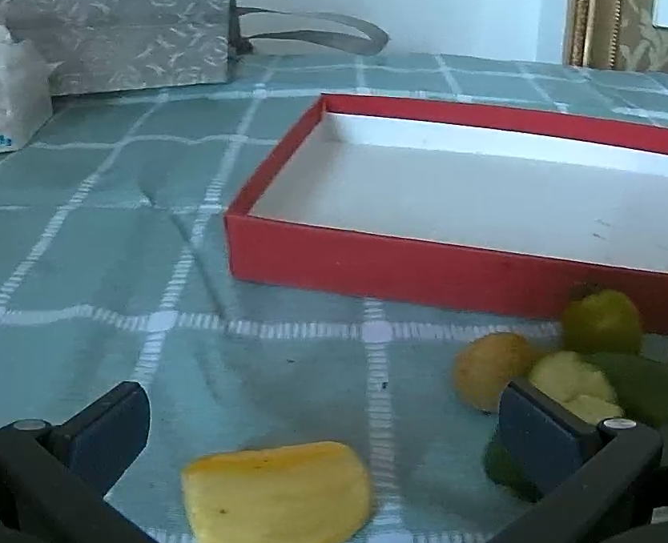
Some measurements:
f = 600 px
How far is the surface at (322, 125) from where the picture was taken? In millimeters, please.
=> 412 mm.
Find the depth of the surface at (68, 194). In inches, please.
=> 13.8 in.
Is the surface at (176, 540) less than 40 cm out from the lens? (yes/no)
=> Yes.
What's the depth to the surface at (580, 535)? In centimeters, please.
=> 6.7 cm.
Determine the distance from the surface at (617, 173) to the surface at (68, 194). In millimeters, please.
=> 367 mm.
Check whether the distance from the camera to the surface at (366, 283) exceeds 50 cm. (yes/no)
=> No.
